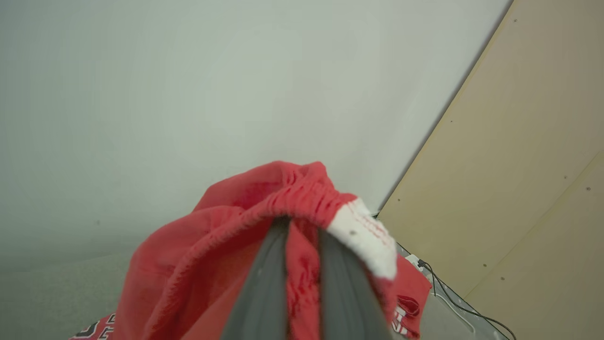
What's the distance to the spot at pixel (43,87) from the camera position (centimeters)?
Roughly 27.8 cm from the viewpoint.
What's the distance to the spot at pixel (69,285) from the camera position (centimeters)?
Roughly 23.2 cm from the viewpoint.
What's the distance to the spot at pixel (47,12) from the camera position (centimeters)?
Roughly 24.5 cm from the viewpoint.
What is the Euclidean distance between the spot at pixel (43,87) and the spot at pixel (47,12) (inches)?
Looks like 3.5 in.
